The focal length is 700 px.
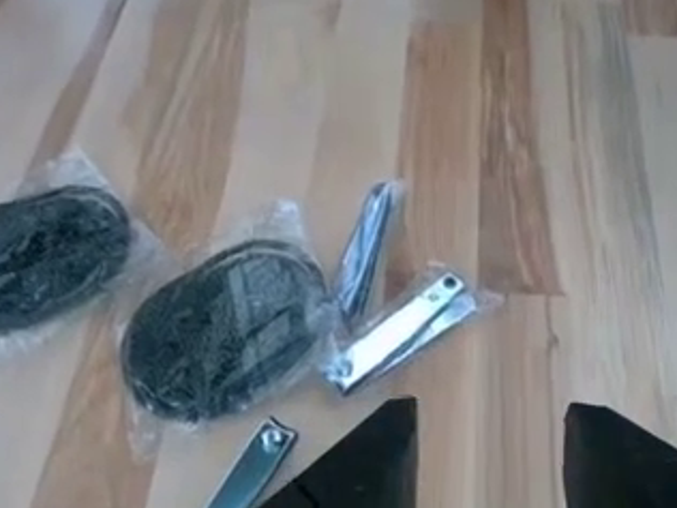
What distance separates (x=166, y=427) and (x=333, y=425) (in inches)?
2.79

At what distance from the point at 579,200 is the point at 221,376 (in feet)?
0.640

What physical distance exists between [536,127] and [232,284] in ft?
0.604

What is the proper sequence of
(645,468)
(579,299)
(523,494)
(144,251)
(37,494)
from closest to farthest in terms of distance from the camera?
(645,468) → (523,494) → (37,494) → (579,299) → (144,251)

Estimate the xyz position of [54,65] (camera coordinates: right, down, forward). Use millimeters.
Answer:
(-163, -109, 438)

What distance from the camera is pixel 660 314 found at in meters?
0.306

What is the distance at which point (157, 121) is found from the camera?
1.330 ft

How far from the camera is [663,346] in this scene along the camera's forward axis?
297mm

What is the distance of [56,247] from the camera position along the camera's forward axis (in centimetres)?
34.8

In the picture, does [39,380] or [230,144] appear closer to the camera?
[39,380]

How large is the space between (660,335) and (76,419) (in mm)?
260

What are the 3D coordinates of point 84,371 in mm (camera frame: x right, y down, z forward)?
(-111, 53, 321)

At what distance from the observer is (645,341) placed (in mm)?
299

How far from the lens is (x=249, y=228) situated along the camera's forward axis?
0.345 m

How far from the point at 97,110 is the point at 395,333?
223 mm

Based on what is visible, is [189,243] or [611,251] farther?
[189,243]

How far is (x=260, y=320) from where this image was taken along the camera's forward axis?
1.013ft

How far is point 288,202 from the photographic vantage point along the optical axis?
346 mm

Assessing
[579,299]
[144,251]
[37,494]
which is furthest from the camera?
[144,251]

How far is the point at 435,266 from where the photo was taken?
1.091 feet

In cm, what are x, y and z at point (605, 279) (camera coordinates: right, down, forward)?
(12.7, 1.2, 31.9)

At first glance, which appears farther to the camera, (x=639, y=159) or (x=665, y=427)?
(x=639, y=159)

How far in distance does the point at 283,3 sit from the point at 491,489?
325 mm
